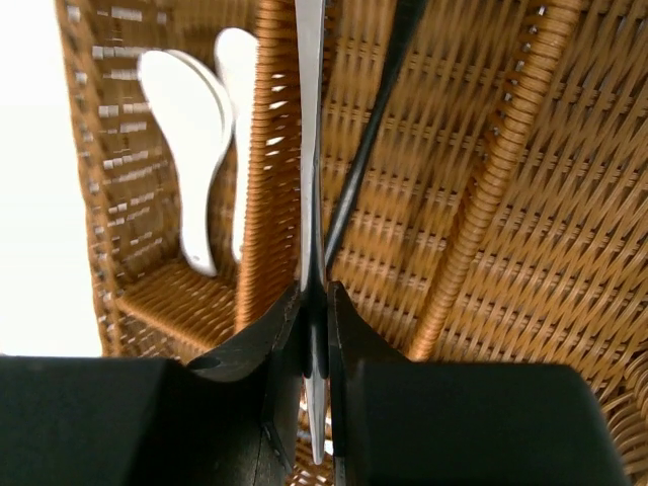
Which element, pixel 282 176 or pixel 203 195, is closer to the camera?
pixel 282 176

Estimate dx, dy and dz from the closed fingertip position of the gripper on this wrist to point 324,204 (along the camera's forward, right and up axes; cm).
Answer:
(6.4, 0.1, 3.8)

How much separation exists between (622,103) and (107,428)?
0.179 metres

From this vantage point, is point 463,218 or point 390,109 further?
point 390,109

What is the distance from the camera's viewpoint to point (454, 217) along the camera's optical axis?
186mm

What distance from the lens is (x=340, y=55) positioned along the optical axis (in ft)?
0.585

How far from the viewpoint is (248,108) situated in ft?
0.611

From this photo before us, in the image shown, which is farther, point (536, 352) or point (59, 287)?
point (59, 287)

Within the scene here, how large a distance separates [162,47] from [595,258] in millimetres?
230

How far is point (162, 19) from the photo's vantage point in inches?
7.81

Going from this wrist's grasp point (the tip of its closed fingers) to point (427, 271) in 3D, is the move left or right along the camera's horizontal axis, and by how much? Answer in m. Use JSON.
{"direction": "right", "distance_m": 0.055}

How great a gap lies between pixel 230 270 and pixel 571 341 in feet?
0.645

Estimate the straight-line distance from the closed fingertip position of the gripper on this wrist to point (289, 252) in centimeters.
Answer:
7.3

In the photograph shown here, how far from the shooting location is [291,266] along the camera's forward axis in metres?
0.229

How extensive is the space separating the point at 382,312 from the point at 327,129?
104 mm

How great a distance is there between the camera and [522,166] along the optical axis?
0.165 meters

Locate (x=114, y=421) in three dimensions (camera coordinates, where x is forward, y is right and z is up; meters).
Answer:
(0.030, -0.017, -0.014)

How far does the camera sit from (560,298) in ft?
0.599

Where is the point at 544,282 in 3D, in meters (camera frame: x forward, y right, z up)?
(0.180, 0.096, -0.020)

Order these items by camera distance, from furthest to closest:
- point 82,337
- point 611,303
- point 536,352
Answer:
point 82,337 → point 536,352 → point 611,303

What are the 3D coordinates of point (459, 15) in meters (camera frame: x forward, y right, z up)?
(0.155, 0.050, 0.088)

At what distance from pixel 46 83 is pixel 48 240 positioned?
143 millimetres

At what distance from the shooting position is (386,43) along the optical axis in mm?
170

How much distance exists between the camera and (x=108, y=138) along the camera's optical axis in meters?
0.195

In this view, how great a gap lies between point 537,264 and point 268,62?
0.143 meters

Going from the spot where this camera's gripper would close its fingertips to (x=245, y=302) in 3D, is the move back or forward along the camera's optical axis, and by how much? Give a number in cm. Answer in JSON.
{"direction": "forward", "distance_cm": 4.2}

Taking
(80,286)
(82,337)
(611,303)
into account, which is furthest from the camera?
(82,337)
